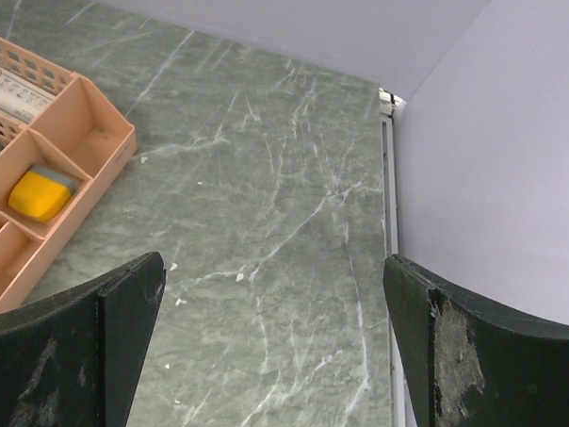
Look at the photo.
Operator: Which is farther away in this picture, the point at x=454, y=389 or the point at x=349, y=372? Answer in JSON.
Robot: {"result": "point at x=349, y=372"}
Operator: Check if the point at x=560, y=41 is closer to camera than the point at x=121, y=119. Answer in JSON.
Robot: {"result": true}
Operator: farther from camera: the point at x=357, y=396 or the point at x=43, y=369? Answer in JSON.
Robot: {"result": "point at x=357, y=396"}
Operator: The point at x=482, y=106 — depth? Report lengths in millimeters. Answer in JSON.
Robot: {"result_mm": 456}
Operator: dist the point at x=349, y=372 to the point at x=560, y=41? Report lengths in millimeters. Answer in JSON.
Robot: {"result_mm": 414}
